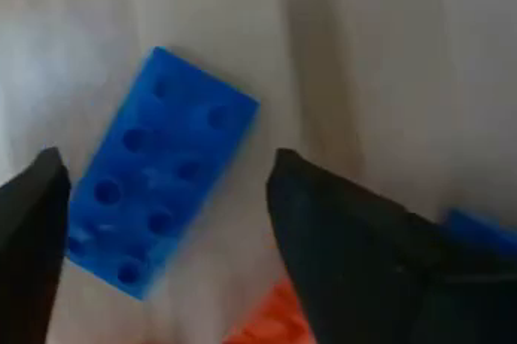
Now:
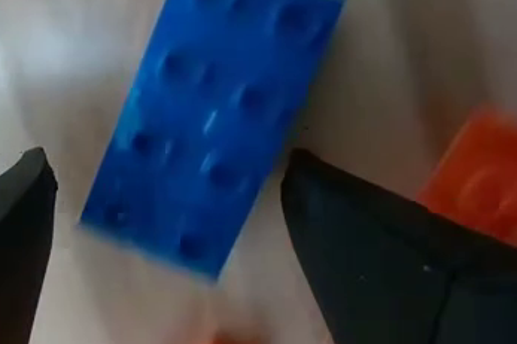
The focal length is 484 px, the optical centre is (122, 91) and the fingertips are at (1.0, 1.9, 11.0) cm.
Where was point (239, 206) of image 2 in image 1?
[168, 246]
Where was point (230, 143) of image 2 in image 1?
[168, 198]
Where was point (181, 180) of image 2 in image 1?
[128, 222]
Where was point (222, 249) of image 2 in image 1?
[153, 276]
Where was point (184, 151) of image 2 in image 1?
[132, 201]
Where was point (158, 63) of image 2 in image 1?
[122, 134]
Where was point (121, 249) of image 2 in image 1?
[77, 269]
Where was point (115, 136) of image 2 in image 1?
[82, 181]
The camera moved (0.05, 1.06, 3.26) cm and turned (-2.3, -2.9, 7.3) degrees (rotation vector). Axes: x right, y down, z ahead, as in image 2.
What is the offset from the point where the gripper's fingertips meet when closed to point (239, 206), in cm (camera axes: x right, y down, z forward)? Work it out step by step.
Same point in image 1: (168, 246)
Lens distortion: small
With the camera's turn undone = (168, 246) rotated by (2.3, 2.9, -7.3) degrees = (210, 217)
Parallax in x = 210 - 239 = -29 px
Pixels from centre = 210 - 122 = 88 px
Depth = (focal length * move right - pixels from centre * move ahead) / parallax = (484 * 0.05 - 88 * 3.26) / (-29) = (24.2 - 286.88) / (-29) = -262.68 / (-29) = 9.1 cm
Right of the camera = (x - centre x) * depth / focal length = (239 - 122) * 9.1 / 484 = 2.2 cm
Down from the camera = (y - centre y) * depth / focal length = (206 - 91) * 9.1 / 484 = 2.2 cm
From the fingertips = (right, down, depth) - fingertips = (2.2, 2.2, 9.1) - (1.0, 1.9, 11.0) = (1.2, 0.3, -1.9) cm
Would closing now pinch that exact spot? yes
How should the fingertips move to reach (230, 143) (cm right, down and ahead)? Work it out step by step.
Same point in image 1: (168, 198)
Lens distortion: small
With the camera's turn undone = (168, 198) rotated by (2.3, 2.9, -7.3) degrees = (204, 170)
Parallax in y = 170 - 143 = 27 px
Pixels from centre = 170 - 91 = 79 px
Depth = (focal length * move down - pixels from centre * move ahead) / parallax = (484 * 1.06 - 79 * 3.26) / 27 = (513.04 - 257.54) / 27 = 255.5 / 27 = 9.5 cm
Right of the camera = (x - centre x) * depth / focal length = (230 - 122) * 9.5 / 484 = 2.1 cm
Down from the camera = (y - centre y) * depth / focal length = (143 - 91) * 9.5 / 484 = 1.0 cm
From the fingertips = (right, down, depth) - fingertips = (2.1, 1.0, 9.5) - (1.0, 1.9, 11.0) = (1.1, -0.9, -1.5) cm
Would closing now pinch that exact spot? maybe
